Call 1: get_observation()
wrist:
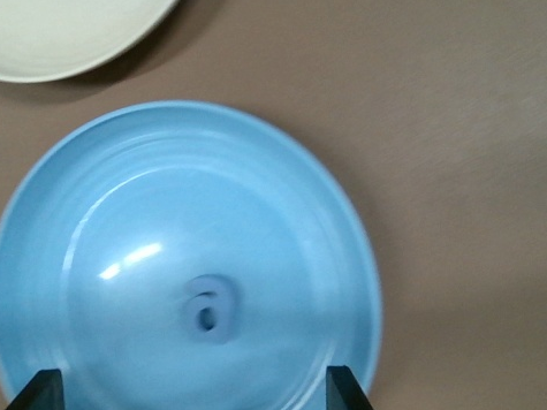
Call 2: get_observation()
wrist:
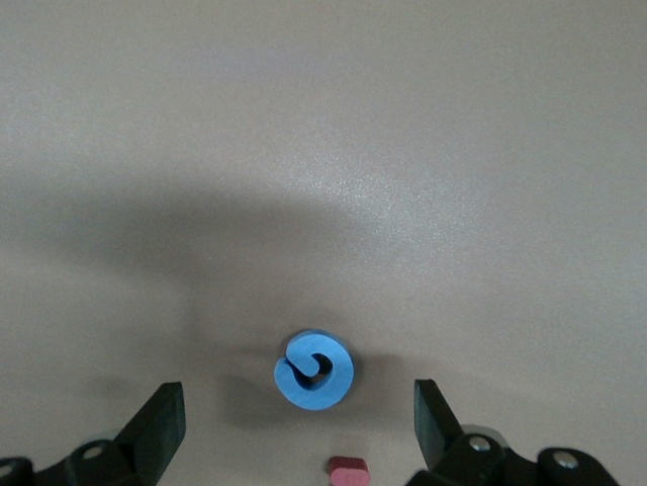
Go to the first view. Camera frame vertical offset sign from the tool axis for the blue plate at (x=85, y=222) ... up
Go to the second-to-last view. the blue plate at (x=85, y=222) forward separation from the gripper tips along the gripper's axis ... 8.7 cm
